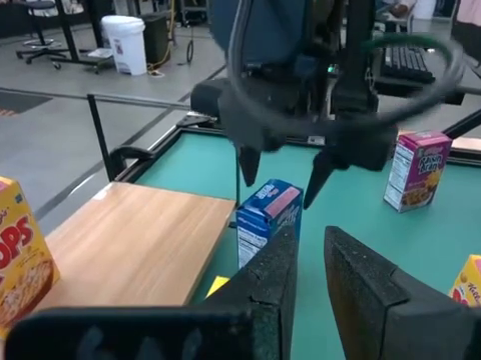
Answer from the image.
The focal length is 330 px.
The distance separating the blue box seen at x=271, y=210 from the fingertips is 20.6 centimetres.
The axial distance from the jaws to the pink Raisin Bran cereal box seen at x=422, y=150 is 36.6 centimetres.
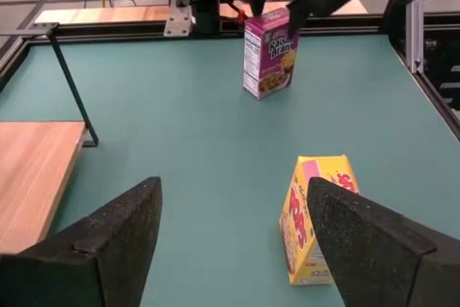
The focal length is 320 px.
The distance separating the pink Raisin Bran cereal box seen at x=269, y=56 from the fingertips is 38.3 centimetres.
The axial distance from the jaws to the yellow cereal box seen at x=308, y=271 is 13.1 centimetres.
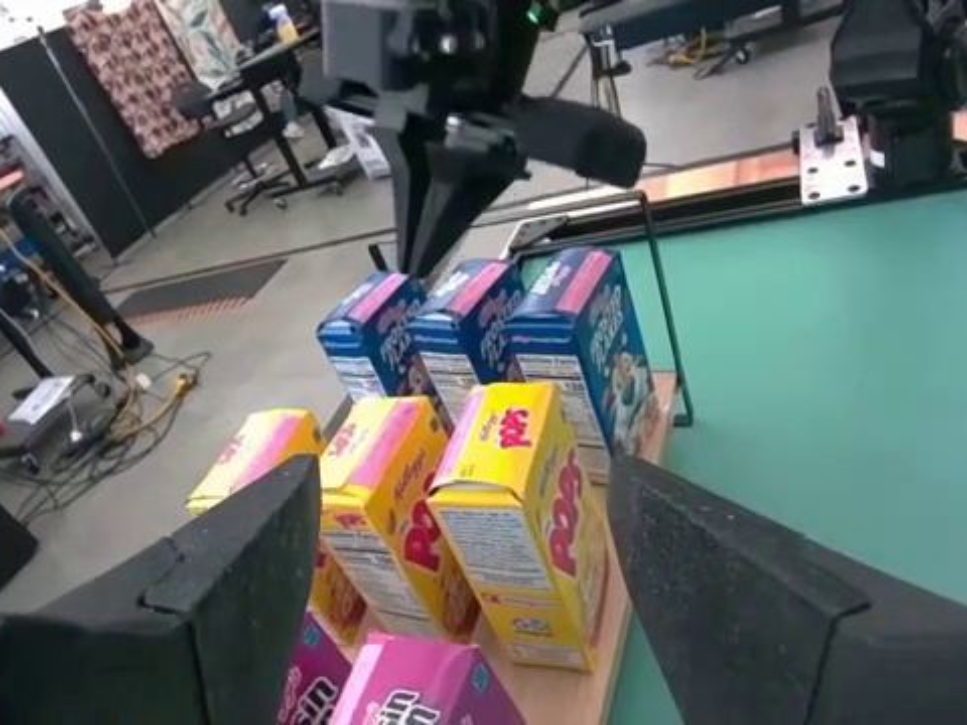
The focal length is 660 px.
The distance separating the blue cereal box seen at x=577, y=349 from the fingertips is 23.5 centimetres.
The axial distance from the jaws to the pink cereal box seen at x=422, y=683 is 5.4 centimetres.
